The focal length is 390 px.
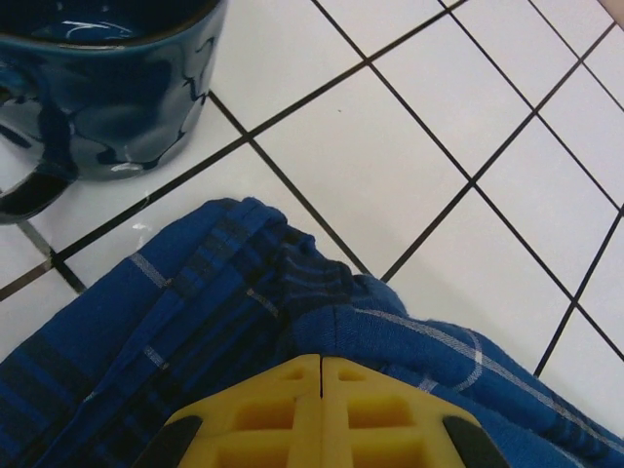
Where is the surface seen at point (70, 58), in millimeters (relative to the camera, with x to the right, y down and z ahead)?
(-54, -40, 85)

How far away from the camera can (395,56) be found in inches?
9.80

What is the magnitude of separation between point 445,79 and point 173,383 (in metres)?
0.245

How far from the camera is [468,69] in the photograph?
0.272m

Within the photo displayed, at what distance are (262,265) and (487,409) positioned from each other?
0.096 metres

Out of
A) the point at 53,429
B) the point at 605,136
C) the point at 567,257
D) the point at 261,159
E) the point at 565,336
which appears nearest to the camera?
the point at 53,429

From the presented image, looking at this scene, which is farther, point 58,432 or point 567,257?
point 567,257

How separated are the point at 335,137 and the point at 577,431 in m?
0.171

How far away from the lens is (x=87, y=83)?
95 millimetres

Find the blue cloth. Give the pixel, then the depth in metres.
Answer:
[224,322], 0.142 metres

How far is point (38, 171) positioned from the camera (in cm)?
13.3

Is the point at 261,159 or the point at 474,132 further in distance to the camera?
the point at 474,132

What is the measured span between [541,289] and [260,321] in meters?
0.182

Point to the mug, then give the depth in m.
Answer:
(107,88), 0.100 m

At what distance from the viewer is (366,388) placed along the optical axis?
0.074 meters

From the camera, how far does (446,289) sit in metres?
0.208

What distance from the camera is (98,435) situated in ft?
0.401

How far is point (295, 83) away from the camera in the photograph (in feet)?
0.701

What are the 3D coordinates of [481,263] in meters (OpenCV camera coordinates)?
(0.099, 0.016, 0.222)
